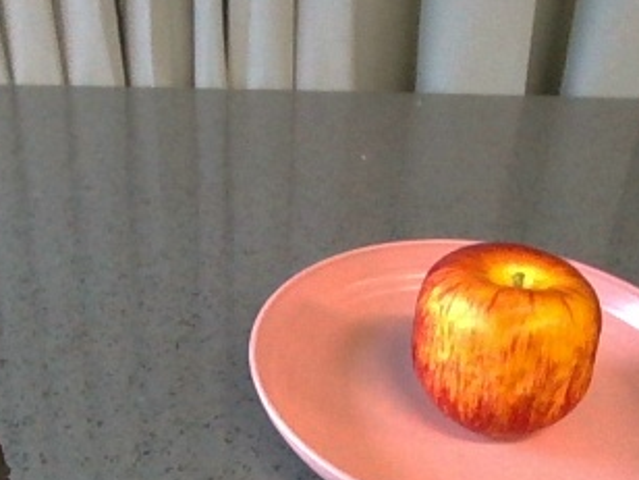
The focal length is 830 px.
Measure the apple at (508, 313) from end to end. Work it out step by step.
Physical size ≈ 7.3 cm
Edges: (487, 433), (520, 247)
Size in pixels = √((520 − 487)² + (433 − 247)²) = 189 px
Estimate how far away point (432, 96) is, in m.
0.719
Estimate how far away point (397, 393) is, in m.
0.349
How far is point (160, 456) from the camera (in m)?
0.320
